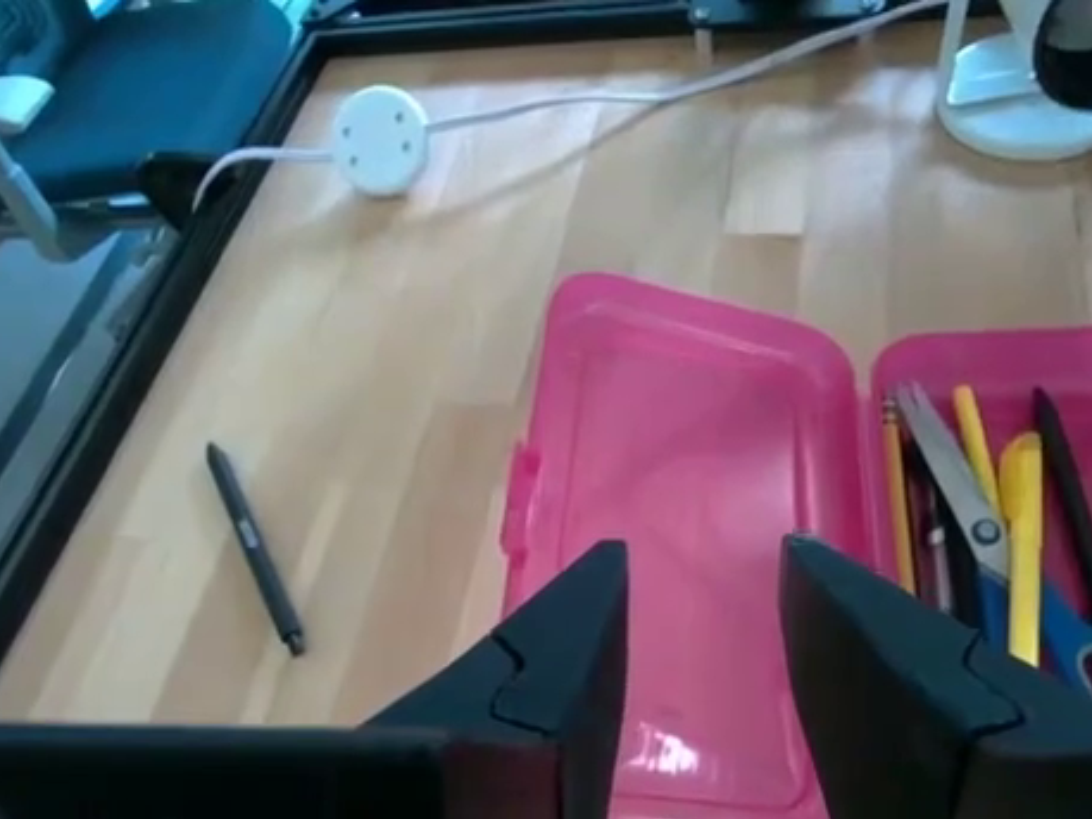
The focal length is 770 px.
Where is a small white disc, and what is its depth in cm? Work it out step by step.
Position in the image: (381, 117)
Edges: (380, 86), (380, 196)
Size in pixels = 196 - 86 = 110 px
True size ≈ 6.9 cm
Distance from the camera = focal length * true size / size in pixels = 770 * 6.9 / 110 = 48.3 cm
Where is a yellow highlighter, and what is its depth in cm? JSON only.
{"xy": [1021, 489], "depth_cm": 32.3}
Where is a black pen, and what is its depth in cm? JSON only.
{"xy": [265, 574], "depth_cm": 38.2}
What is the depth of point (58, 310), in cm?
182.7
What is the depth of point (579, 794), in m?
0.070
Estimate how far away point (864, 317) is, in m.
0.404
